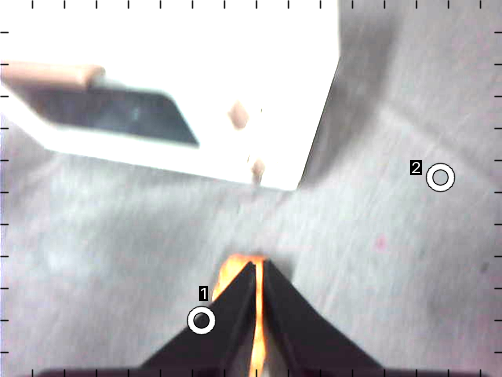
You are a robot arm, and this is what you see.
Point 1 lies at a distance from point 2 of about 36.2 centimeters.
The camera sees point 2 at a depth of 37.8 centimeters.
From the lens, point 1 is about 8.3 centimeters away.
